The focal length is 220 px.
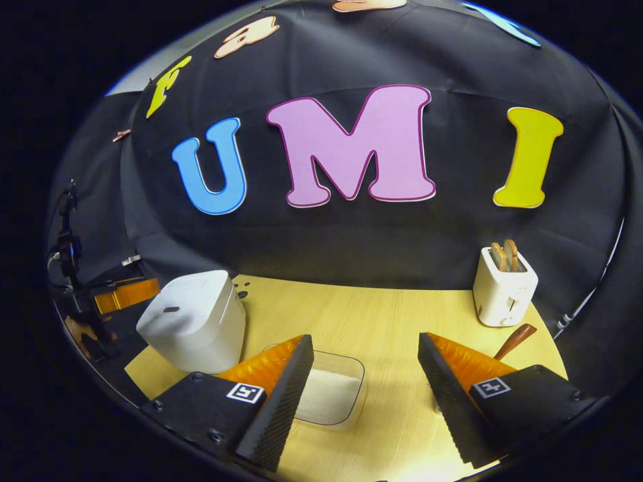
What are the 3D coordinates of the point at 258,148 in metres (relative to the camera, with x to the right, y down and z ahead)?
(-0.166, -0.260, 0.476)

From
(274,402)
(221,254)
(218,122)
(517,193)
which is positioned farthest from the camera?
(221,254)

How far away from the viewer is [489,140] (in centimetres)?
30.8

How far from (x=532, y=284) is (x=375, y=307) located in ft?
1.440

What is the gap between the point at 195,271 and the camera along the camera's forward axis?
841 mm

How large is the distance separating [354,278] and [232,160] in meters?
0.543

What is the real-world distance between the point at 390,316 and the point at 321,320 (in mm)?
195

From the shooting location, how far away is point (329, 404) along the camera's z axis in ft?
0.987

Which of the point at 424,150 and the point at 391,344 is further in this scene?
the point at 391,344

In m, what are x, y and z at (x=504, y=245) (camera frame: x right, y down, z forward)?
(0.506, 0.009, 0.440)

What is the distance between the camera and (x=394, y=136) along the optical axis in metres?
0.378

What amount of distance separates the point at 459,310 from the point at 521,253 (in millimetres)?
279

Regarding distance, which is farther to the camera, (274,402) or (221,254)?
(221,254)

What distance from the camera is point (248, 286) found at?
82.5 centimetres

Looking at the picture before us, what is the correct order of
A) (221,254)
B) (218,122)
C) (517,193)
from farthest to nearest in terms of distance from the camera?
(221,254), (218,122), (517,193)

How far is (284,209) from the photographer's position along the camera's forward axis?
56.6 cm

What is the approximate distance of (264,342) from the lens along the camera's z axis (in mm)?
516

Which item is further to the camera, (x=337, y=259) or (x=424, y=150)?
(x=337, y=259)

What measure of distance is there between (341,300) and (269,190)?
16.85 inches

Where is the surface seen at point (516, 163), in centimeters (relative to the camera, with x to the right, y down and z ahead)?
(43.1, -21.4, 30.4)

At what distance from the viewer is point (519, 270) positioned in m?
0.362

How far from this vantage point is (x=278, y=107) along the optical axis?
0.403 meters

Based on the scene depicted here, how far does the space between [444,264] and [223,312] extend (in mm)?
592
